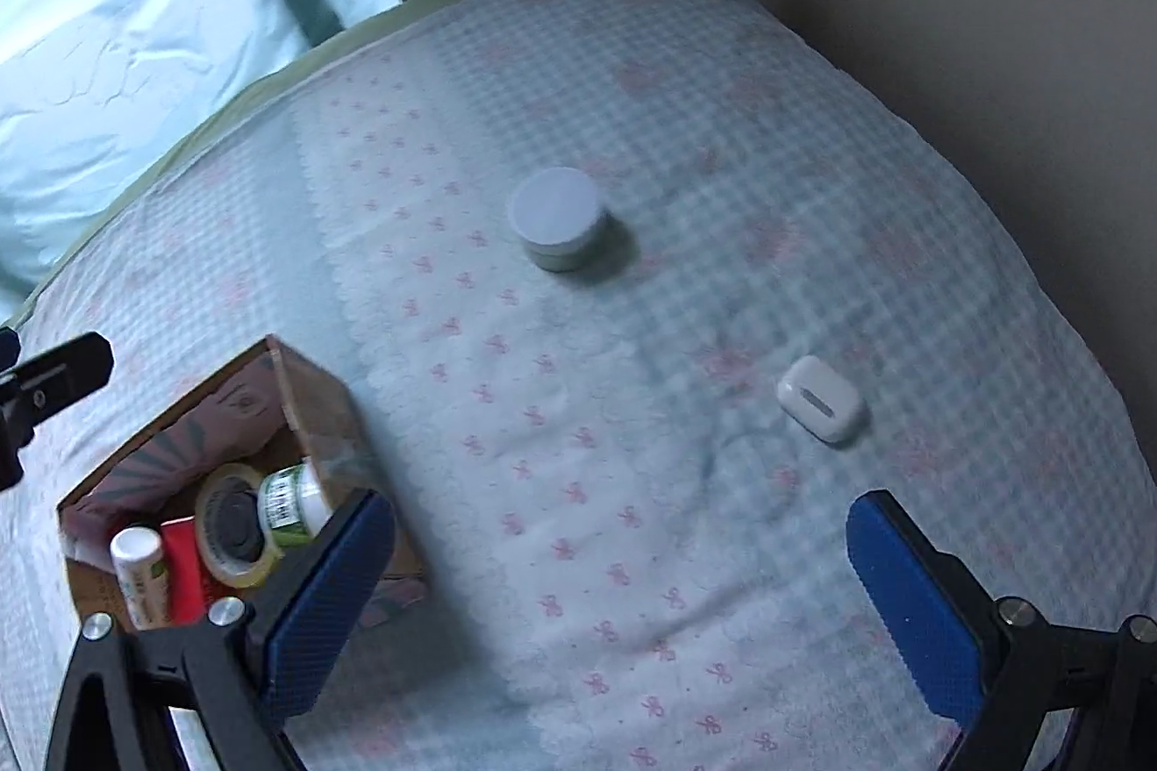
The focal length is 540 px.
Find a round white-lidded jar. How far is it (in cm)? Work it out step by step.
Location: (560, 217)
Edge pixels: (521, 241), (602, 195)
Apparent size = √((602 − 521)² + (241 − 195)²) = 93 px
Physical size ≈ 6.7 cm
Depth = focal length × physical size / apparent size = 540 × 6.7 / 93 = 38.9 cm
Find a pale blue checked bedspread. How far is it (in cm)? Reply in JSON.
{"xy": [704, 314], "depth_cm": 38.1}
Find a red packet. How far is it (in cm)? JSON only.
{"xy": [182, 568], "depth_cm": 29.3}
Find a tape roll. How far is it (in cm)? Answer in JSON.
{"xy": [231, 524], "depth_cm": 30.2}
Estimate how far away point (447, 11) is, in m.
0.529
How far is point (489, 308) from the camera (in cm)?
39.7
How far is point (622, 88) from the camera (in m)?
0.463
